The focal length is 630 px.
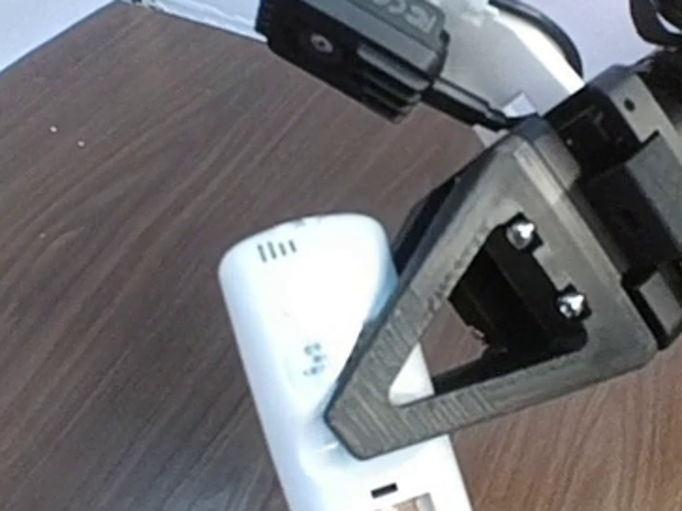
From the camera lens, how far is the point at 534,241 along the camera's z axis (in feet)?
0.47

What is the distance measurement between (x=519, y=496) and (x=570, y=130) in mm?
241

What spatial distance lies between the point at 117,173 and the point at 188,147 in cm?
6.2

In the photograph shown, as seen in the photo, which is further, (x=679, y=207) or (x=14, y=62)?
(x=14, y=62)

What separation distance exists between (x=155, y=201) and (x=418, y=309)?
1.139 ft

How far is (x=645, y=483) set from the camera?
12.78 inches

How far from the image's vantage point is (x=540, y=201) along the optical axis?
0.14 metres

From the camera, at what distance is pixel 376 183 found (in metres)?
0.48

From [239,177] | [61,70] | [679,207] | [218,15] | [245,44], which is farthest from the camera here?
[218,15]

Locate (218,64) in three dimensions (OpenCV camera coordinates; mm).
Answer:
(-118, -181, 580)

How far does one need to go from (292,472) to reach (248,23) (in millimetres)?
622

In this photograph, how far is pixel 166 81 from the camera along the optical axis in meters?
0.56

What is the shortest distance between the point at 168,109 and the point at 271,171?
0.12 metres

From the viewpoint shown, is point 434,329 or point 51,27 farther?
point 51,27

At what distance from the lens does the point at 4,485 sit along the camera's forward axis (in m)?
0.30

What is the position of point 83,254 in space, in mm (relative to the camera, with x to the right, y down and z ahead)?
(-177, -1, 411)

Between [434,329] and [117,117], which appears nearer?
[434,329]

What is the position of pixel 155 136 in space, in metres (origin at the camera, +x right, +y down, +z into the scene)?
(-0.154, -0.097, 0.501)

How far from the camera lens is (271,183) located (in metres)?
0.47

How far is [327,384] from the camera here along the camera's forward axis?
14.7 cm

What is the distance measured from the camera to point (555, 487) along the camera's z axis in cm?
32.4

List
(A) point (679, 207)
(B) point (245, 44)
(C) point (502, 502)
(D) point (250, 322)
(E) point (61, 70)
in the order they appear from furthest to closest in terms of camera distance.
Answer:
1. (B) point (245, 44)
2. (E) point (61, 70)
3. (C) point (502, 502)
4. (D) point (250, 322)
5. (A) point (679, 207)

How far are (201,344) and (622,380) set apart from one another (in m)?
0.27
